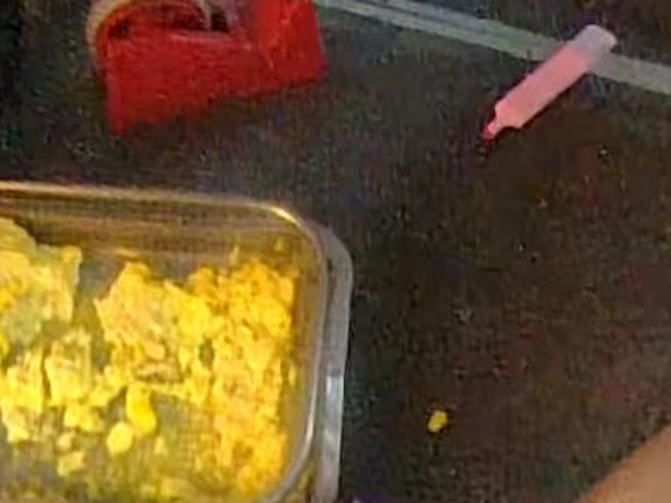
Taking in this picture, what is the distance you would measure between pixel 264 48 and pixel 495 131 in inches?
6.93

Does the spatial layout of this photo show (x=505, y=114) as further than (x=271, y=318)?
Yes

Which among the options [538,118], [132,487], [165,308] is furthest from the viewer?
[538,118]

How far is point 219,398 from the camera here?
630 mm

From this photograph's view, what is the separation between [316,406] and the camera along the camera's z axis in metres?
0.604

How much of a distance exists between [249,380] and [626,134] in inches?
13.10

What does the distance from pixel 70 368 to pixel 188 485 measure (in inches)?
4.31

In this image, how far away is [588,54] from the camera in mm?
774

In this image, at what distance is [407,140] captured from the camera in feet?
2.564

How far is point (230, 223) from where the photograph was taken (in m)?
0.663

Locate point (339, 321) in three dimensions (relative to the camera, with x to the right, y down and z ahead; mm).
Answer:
(2, 41, 636)

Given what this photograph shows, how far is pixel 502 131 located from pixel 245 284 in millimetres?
228

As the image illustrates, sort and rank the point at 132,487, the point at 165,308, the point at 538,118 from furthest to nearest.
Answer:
the point at 538,118
the point at 165,308
the point at 132,487

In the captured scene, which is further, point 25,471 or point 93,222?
point 93,222

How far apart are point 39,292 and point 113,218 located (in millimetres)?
67

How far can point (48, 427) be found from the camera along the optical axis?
0.623m

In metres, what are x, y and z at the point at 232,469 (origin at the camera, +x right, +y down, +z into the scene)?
(-0.058, 0.121, 0.596)

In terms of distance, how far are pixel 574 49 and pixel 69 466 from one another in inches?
17.86

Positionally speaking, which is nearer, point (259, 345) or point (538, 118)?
point (259, 345)

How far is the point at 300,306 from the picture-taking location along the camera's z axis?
0.650 meters

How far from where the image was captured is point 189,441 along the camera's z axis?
0.613m

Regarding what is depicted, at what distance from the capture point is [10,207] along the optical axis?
66.2 cm

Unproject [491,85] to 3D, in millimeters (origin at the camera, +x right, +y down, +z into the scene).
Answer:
(112, -120, 767)
